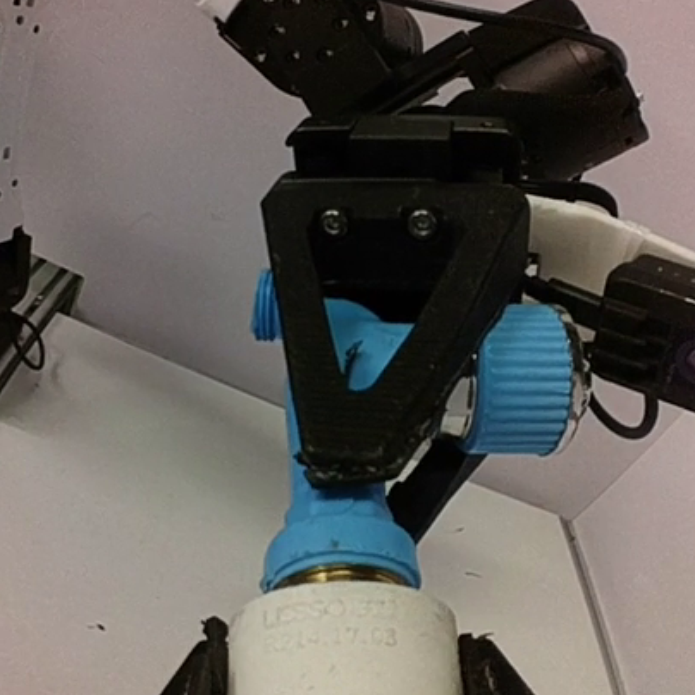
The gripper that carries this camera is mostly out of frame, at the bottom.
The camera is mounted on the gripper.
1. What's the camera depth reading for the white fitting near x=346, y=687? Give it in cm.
approximately 6.9 cm
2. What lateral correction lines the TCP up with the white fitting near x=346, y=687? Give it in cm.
0.2 cm left
